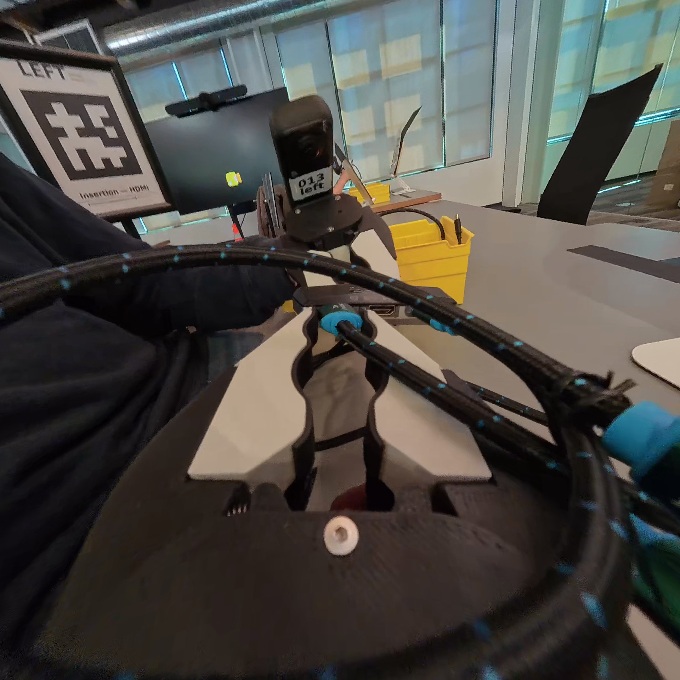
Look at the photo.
Input: In this picture, how far from the camera is the spot at 345,345? Give it in cm. Roughly is fine. Number only.
Output: 39
Input: In this picture, how far from the camera is the spot at 173,16? Give it in cm. Roughly is fine. Number only.
Output: 320
Input: In this picture, how far from the camera is the spot at 556,668? Give it in cm. Roughly is fine. Number only.
Output: 4
Input: In this picture, how far from the camera is the spot at 545,431? Give it in cm. Roughly is fine. Number only.
Output: 22
Input: In this picture, how far from the camera is the spot at 396,219? Give it in cm. Roughly is fine. Number only.
Output: 140
Input: In this picture, how far from the camera is the spot at 390,100? Give it in cm. Roughly is fine. Number only.
Output: 421
